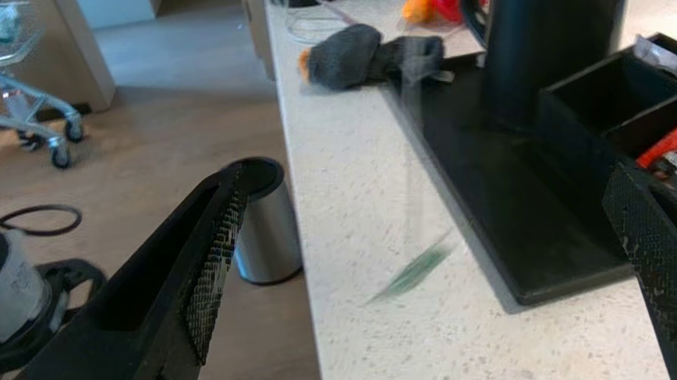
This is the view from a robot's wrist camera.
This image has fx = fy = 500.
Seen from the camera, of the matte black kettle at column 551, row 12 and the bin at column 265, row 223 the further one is the bin.
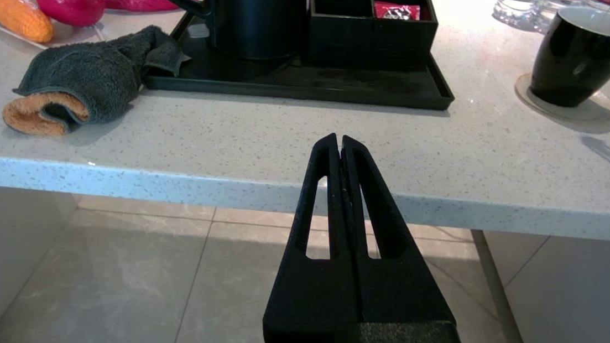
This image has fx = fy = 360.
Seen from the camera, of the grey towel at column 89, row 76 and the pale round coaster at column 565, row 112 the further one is the pale round coaster.
